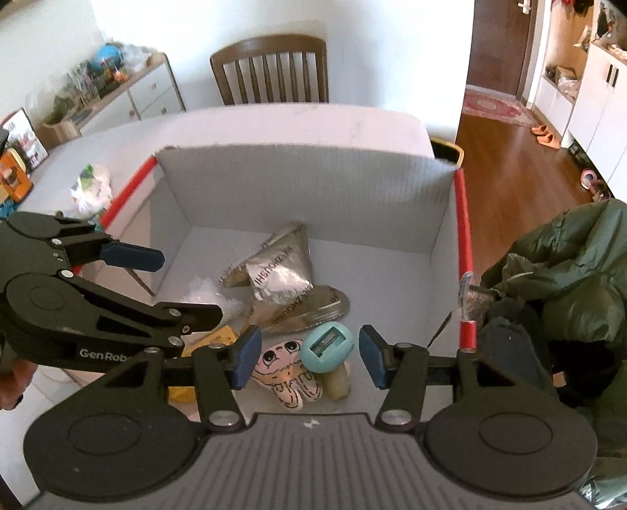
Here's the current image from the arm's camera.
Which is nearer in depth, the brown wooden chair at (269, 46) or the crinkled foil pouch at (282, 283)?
The crinkled foil pouch.
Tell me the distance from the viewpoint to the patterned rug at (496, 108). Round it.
About 187 cm.
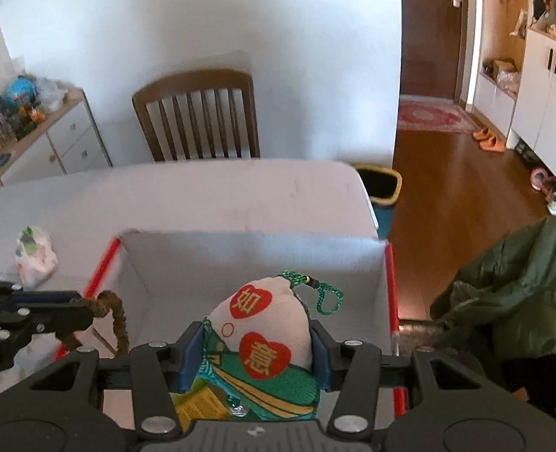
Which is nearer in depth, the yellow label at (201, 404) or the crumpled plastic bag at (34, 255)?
The yellow label.
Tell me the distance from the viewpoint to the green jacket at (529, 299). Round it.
About 45 cm.
